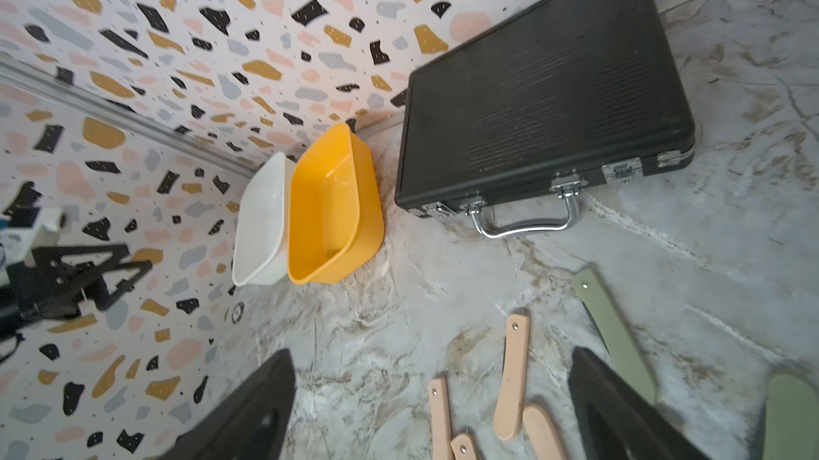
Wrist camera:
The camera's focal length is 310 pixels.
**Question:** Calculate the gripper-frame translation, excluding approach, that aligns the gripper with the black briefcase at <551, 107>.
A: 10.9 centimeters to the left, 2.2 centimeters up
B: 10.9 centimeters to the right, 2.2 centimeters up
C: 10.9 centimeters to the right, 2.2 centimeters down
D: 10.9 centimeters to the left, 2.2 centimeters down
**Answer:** B

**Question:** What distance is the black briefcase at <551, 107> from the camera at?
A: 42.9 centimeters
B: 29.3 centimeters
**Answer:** B

